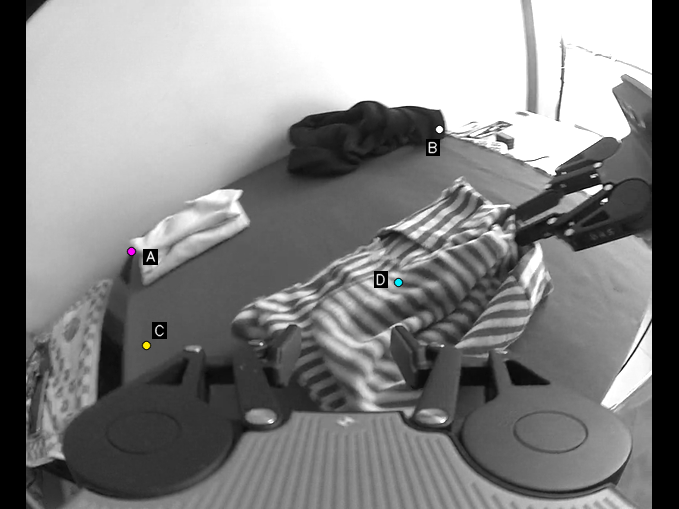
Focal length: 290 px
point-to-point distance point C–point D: 37.4 cm
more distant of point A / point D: point A
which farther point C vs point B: point B
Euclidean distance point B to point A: 82.7 cm
